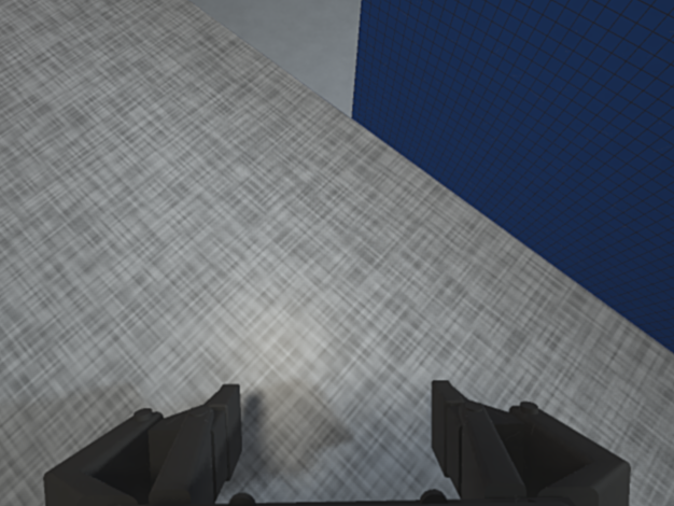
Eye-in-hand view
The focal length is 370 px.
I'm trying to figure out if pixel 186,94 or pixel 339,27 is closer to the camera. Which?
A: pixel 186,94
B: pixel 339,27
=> A
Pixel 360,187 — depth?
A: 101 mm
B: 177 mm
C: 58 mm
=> B
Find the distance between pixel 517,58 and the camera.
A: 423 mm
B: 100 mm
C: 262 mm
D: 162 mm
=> A
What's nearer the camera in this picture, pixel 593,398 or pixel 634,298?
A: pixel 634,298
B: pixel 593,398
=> B
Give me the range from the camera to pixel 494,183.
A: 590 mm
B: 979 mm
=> A
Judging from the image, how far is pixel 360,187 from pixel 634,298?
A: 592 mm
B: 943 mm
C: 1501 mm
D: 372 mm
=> A
